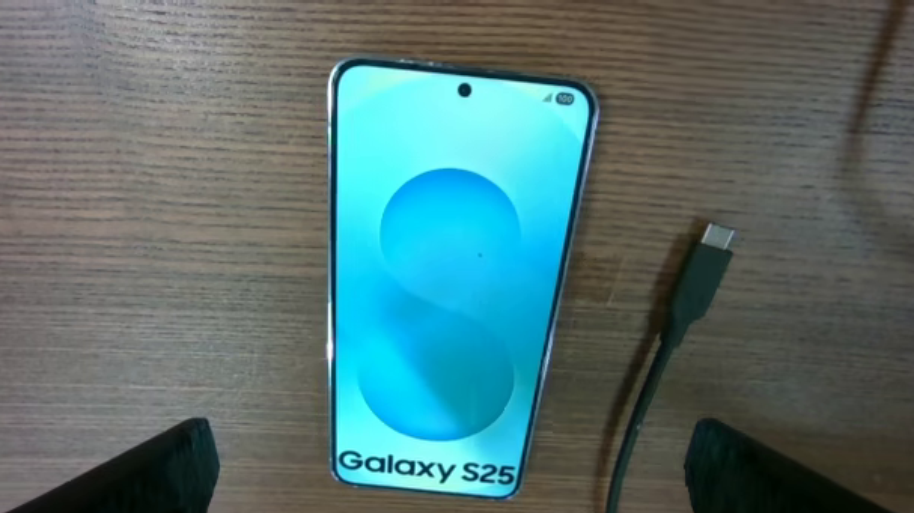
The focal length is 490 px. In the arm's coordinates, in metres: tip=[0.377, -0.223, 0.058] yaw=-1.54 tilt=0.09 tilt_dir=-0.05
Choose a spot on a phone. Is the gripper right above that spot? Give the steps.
Phone: pixel (457, 271)
Spot straight below the gripper: (453, 313)
Error right in the picture ~ 0.001 m
Error up in the picture ~ 0.014 m
Picture right, in the arm's axes = (cos(yaw), sin(yaw)) = (cos(-1.54), sin(-1.54)) = (0.031, -1.000)
Picture up, in the arm's axes = (-sin(yaw), cos(yaw)) = (1.000, 0.031)
Move = error right * picture right + error up * picture up = 0.001 * (0.031, -1.000) + 0.014 * (1.000, 0.031) = (0.014, -0.001) m
Goal = tip + move = (0.377, -0.223) + (0.014, -0.001) = (0.391, -0.224) m
Distance to move = sqrt(0.014**2 + (-0.001)**2) = 0.014 m
Lined up (within 0.02 m)? 0.014 < 0.02, so yes
